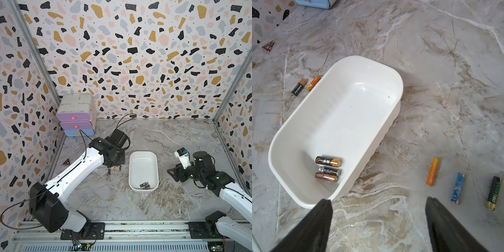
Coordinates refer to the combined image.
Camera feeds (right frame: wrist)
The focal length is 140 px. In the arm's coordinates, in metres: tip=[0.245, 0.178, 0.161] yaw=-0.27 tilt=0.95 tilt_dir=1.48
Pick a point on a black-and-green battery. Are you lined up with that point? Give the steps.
Black-and-green battery: at (494, 193)
Spot straight below the gripper: (403, 203)
Error right in the image: about 0.126 m
Error up in the image: about 0.013 m
Image right, in the arm's axes = (cos(yaw), sin(yaw)) = (cos(-0.27), sin(-0.27)) = (0.964, -0.267)
Image up, in the arm's axes = (-sin(yaw), cos(yaw)) = (0.267, 0.964)
Move = error right * image right + error up * image up = 0.126 * (0.964, -0.267) + 0.013 * (0.267, 0.964) = (0.125, -0.021) m
Goal = tip + move = (0.245, 0.178) + (0.125, -0.021) = (0.370, 0.157) m
Length of the move = sqrt(0.125^2 + (-0.021)^2) = 0.127 m
Lined up (within 0.02 m)? 0.127 >= 0.02, so no
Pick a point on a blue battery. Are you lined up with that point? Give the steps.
Blue battery: at (458, 188)
Spot straight below the gripper: (403, 203)
Error right in the image: about 0.083 m
Error up in the image: about 0.020 m
Image right, in the arm's axes = (cos(yaw), sin(yaw)) = (cos(-0.27), sin(-0.27)) = (0.964, -0.267)
Image up, in the arm's axes = (-sin(yaw), cos(yaw)) = (0.267, 0.964)
Move = error right * image right + error up * image up = 0.083 * (0.964, -0.267) + 0.020 * (0.267, 0.964) = (0.085, -0.003) m
Goal = tip + move = (0.245, 0.178) + (0.085, -0.003) = (0.330, 0.175) m
Length of the move = sqrt(0.085^2 + (-0.003)^2) = 0.085 m
Lined up (within 0.02 m)? 0.085 >= 0.02, so no
